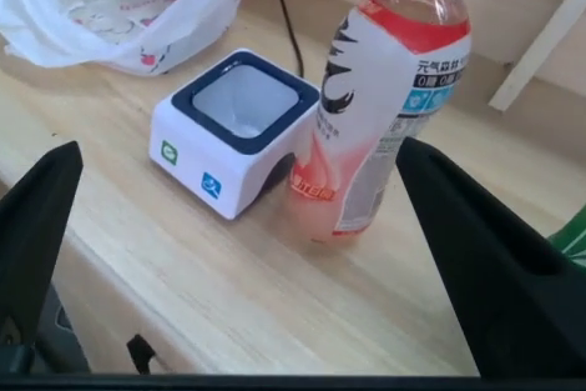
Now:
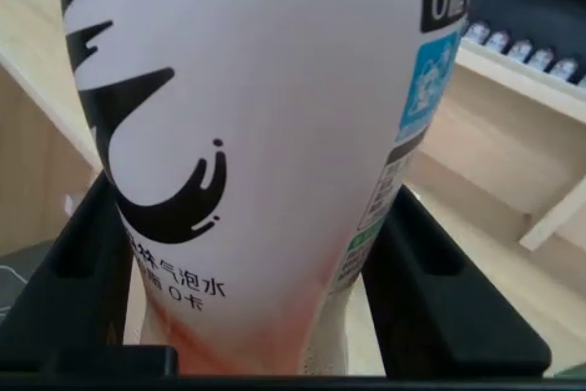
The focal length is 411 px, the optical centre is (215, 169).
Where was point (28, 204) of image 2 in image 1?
hidden
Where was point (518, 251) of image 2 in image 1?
[486, 115]
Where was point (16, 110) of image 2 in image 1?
out of view
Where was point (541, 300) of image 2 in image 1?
[504, 171]
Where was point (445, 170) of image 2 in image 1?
hidden
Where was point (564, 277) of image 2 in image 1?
[540, 134]
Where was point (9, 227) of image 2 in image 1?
hidden
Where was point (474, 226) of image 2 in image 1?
hidden
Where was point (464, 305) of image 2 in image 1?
on the gripper
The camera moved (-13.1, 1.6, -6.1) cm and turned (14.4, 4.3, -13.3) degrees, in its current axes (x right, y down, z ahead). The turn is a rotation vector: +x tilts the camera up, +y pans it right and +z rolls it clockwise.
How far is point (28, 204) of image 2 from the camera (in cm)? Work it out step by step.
Match in image 1: hidden, so can't triangulate
Estimated depth ≈ 133.0 cm
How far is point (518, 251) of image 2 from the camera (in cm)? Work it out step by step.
Match in image 1: (486, 115)
Lens distortion: small
Corrected for the turn = (486, 115) rotated by (-14.4, -4.3, 13.3) degrees = (441, 277)
Parallax in x = 441 - 518 = -77 px
Pixels from centre = 441 - 215 = 226 px
Depth = (focal length * move right - pixels from centre * move ahead) / parallax = (411 * (-13.1) - 226 * (-6.1)) / (-77) = (-5384.1 - (-1378.6)) / (-77) = -4005.5 / (-77) = 52.0 cm
